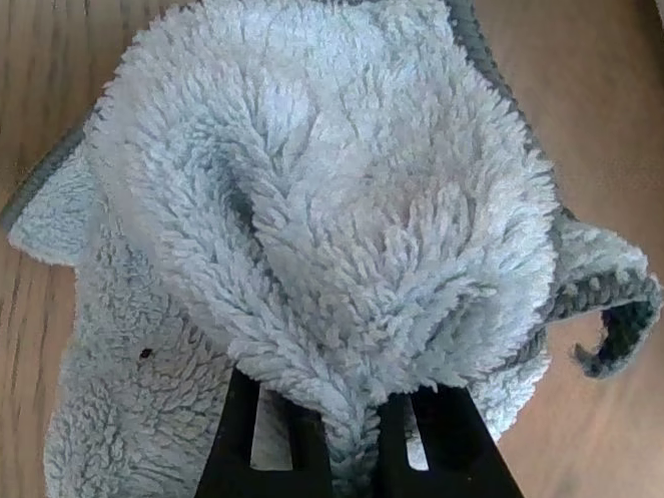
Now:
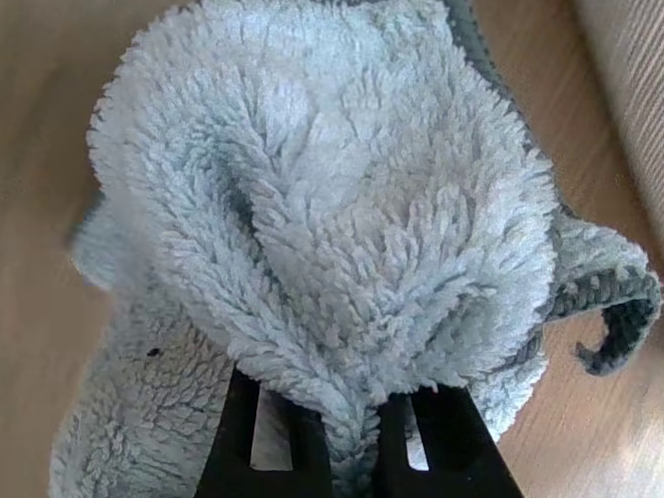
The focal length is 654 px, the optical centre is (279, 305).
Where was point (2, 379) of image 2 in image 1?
hidden
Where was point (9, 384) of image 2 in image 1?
hidden
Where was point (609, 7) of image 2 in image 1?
out of view
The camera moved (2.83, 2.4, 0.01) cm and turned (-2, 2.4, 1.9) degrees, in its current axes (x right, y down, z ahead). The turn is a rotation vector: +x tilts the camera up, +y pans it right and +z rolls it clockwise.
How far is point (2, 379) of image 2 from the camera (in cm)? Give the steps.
Same point in image 1: hidden, so can't triangulate
Estimated depth ≈ 23.3 cm
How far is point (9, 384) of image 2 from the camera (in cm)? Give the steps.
Same point in image 1: hidden, so can't triangulate
Estimated depth ≈ 23.5 cm
